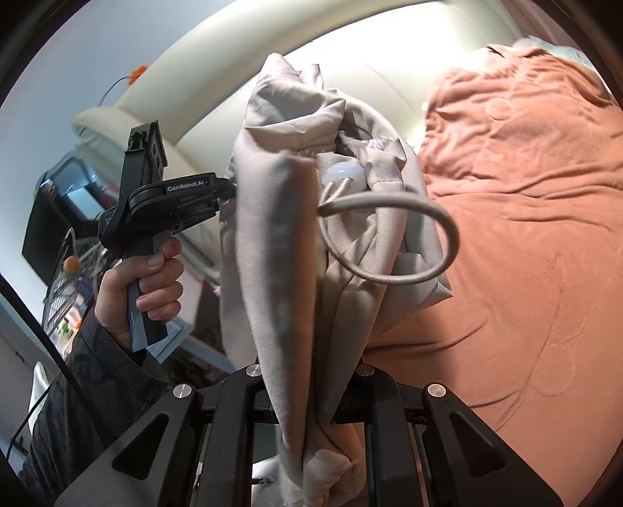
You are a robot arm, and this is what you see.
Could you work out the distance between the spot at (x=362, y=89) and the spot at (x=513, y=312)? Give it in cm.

about 70.8 cm

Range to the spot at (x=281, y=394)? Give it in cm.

about 6.6 cm

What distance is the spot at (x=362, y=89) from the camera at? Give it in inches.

about 22.7 in

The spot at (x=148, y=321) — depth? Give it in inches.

about 6.9 in

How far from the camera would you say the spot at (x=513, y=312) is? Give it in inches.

about 7.1 in

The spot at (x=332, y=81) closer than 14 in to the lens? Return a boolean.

false

